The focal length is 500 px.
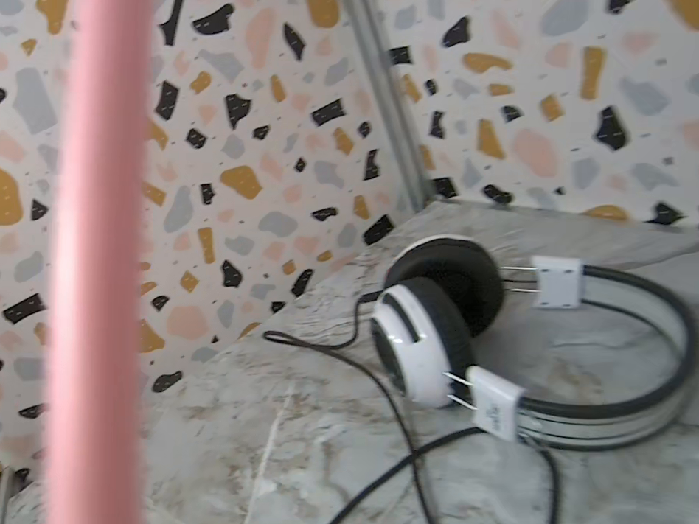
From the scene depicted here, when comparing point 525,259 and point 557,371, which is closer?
point 557,371

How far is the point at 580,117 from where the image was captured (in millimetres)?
599

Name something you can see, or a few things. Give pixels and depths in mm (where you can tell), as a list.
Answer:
- pink cable [101, 284]
- white headphones [424, 340]: 392 mm

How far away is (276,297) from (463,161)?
12.60 inches

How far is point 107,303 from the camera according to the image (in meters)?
0.063

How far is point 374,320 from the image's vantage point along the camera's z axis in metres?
0.428

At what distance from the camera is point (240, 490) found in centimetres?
42.5

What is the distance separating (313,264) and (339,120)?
20.4cm

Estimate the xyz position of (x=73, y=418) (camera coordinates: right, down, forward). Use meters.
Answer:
(-0.038, 0.020, 0.060)

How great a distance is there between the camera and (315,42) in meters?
0.728

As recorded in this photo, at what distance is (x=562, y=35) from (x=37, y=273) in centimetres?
64.4

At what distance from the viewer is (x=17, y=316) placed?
1.869 ft

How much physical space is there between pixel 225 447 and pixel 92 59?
1.532 feet

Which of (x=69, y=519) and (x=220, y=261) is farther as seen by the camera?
(x=220, y=261)

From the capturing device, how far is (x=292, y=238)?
76.4 cm

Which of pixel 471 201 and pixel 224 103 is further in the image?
pixel 471 201

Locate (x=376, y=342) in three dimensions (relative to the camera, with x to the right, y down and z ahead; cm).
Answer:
(1.9, 6.6, 44.3)

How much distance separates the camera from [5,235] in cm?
55.2
